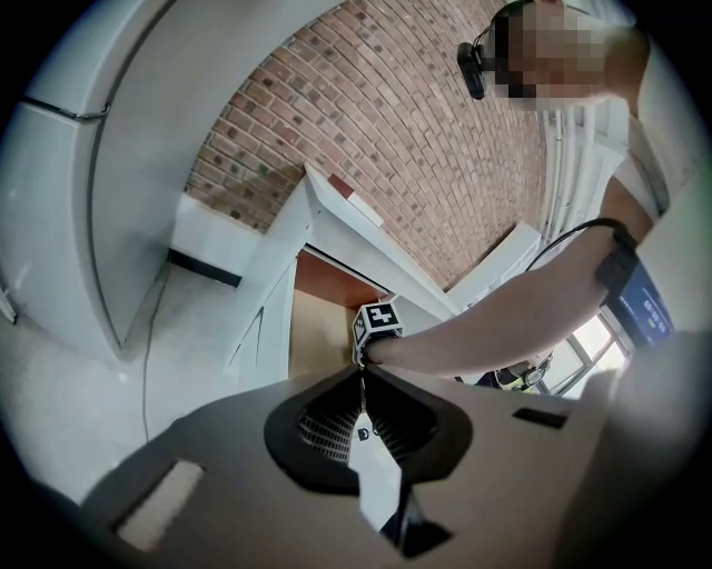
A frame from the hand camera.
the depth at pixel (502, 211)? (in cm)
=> about 122.6cm
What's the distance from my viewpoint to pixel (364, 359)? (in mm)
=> about 312mm
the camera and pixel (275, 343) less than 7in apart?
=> nope
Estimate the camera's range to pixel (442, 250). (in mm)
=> about 1310mm
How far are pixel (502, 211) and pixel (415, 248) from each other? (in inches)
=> about 40.2in
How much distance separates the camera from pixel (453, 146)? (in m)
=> about 0.725m
